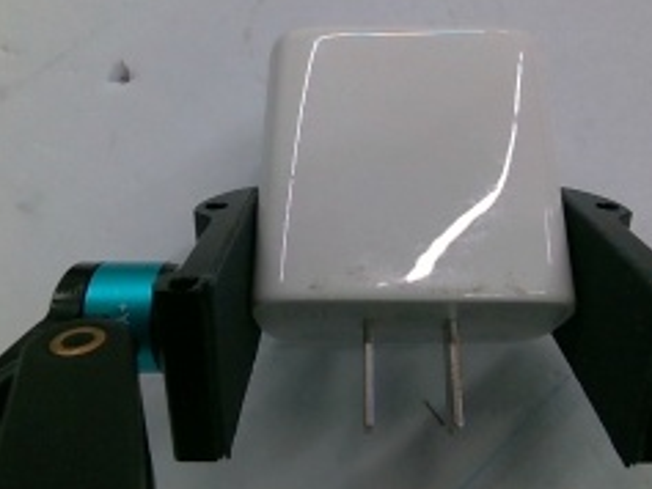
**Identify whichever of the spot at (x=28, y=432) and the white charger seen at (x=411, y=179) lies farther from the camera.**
the white charger seen at (x=411, y=179)

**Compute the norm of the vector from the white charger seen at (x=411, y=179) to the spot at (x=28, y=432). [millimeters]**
53 mm

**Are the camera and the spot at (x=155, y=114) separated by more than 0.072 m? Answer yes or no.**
yes

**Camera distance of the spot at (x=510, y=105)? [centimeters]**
8.4 cm

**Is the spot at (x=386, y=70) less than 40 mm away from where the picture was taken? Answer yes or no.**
no

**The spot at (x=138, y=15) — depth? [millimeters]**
146 mm

